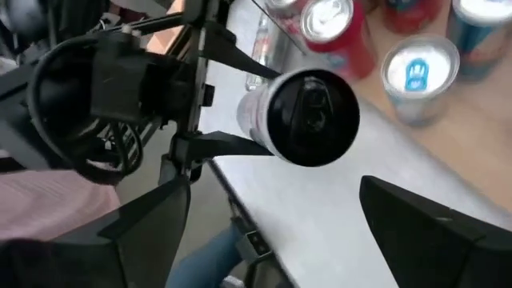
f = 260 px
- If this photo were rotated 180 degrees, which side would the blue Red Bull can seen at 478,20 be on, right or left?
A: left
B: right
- A
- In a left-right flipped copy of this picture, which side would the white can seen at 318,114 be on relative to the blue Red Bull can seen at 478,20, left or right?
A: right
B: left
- A
